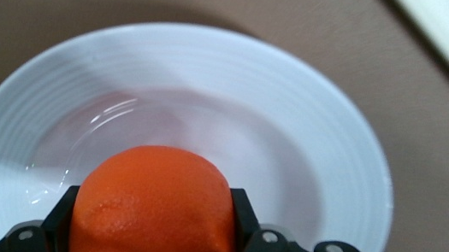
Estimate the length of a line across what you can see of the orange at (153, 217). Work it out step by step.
True size ≈ 6.2 cm
Edges: (72, 217), (233, 217)
Apparent size = 233 − 72 = 161 px
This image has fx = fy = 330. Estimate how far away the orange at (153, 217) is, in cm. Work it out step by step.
Distance from the camera = focal length × true size / apparent size = 330 × 6.2 / 161 = 12.7 cm
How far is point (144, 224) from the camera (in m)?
0.12
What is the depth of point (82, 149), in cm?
18.1
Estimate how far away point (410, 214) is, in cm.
19.3
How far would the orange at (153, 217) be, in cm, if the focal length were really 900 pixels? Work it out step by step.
Distance from the camera = focal length × true size / apparent size = 900 × 6.2 / 161 = 34.7 cm
